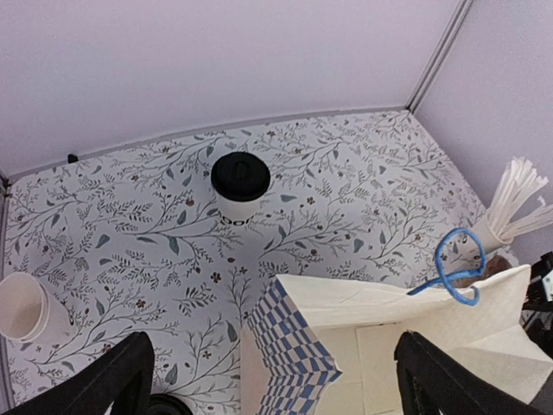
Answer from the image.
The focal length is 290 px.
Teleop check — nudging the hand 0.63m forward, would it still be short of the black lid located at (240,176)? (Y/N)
N
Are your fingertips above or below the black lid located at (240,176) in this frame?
Below
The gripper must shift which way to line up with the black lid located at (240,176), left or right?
Left
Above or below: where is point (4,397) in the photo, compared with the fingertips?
Below
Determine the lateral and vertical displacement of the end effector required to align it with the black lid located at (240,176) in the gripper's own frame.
Left: 0.050m; down: 0.060m
